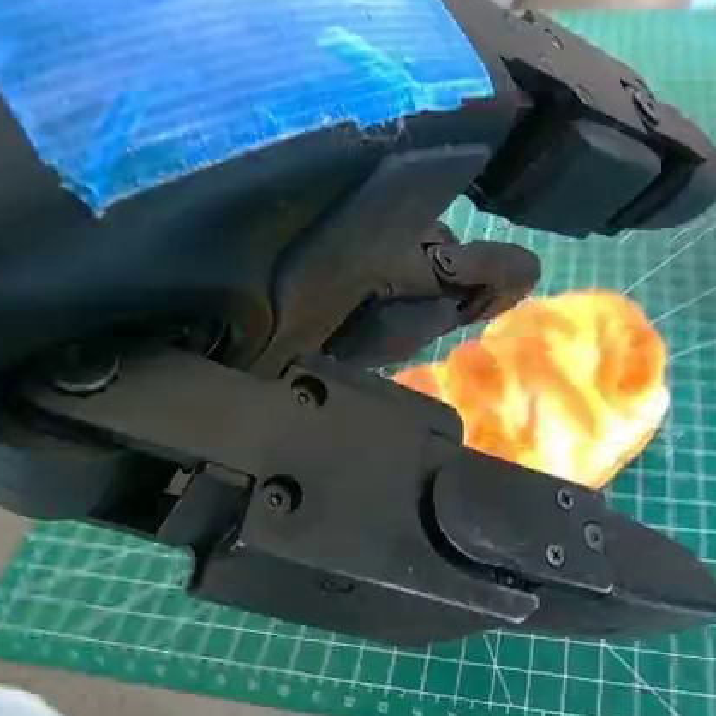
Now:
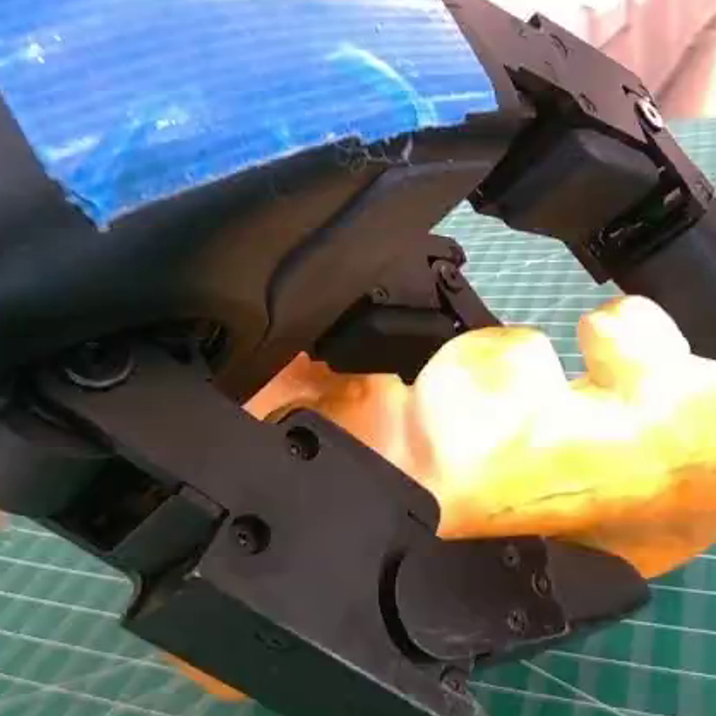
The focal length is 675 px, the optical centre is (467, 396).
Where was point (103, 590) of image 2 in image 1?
hidden
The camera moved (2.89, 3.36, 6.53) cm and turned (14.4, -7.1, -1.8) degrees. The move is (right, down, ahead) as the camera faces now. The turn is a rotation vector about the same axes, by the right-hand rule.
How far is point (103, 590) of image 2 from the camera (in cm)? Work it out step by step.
Same point in image 1: hidden, so can't triangulate
Depth by eye ≈ 17.5 cm
